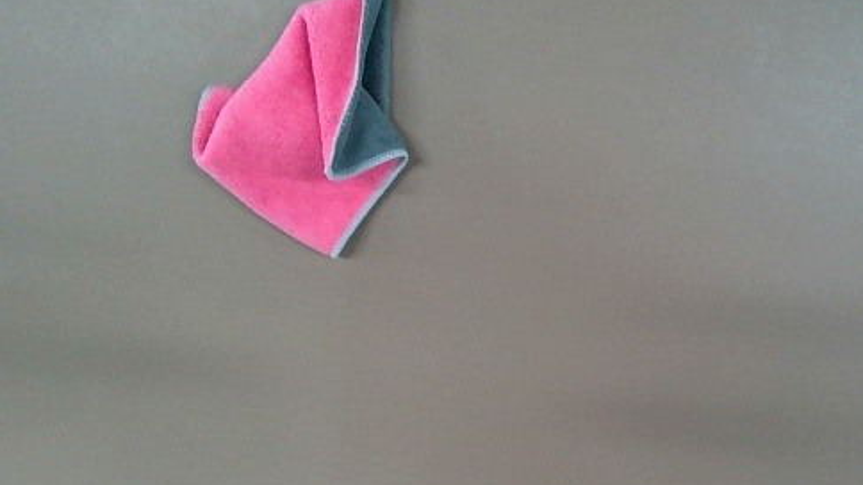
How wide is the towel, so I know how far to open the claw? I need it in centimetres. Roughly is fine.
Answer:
12 centimetres
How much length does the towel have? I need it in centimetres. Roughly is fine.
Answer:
18 centimetres
